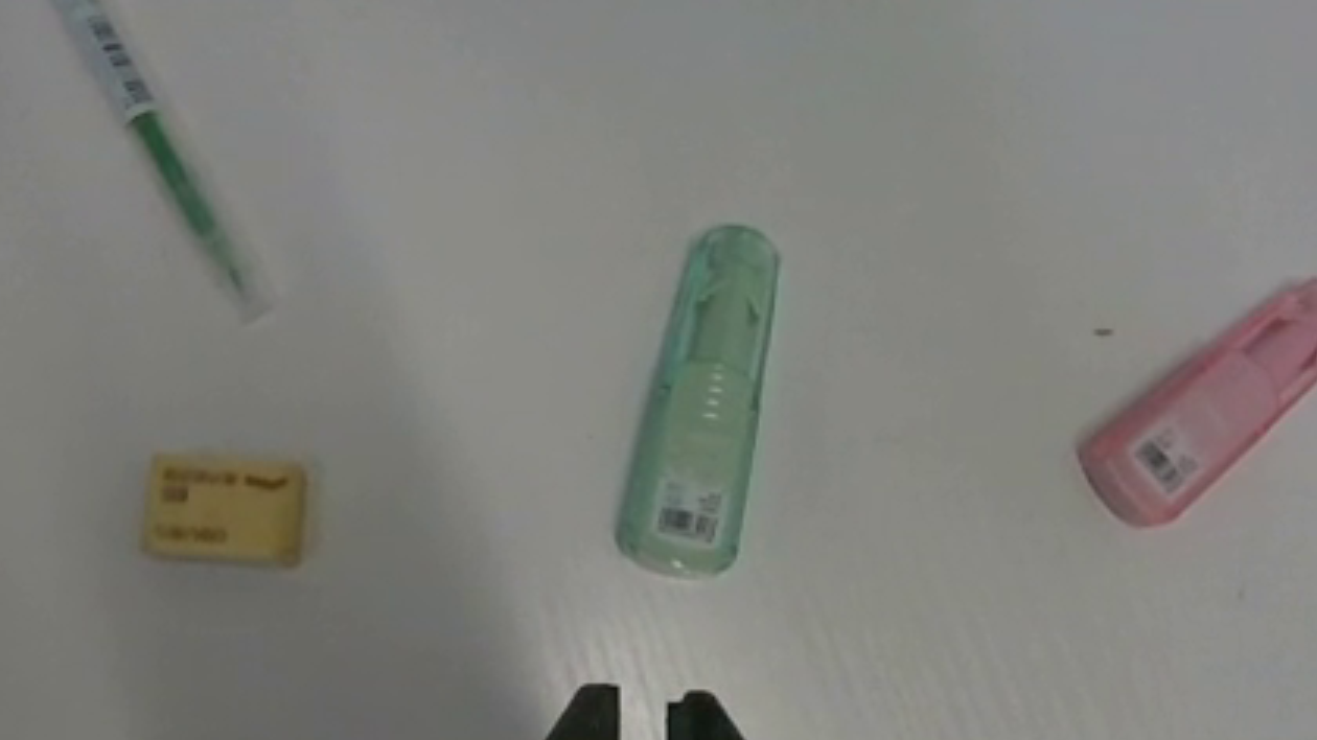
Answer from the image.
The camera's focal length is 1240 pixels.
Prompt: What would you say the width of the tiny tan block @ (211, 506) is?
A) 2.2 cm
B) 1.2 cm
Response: A

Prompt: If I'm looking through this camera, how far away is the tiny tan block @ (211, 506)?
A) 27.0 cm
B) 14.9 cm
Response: A

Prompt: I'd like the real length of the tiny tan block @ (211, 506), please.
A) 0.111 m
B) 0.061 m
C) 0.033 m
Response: C

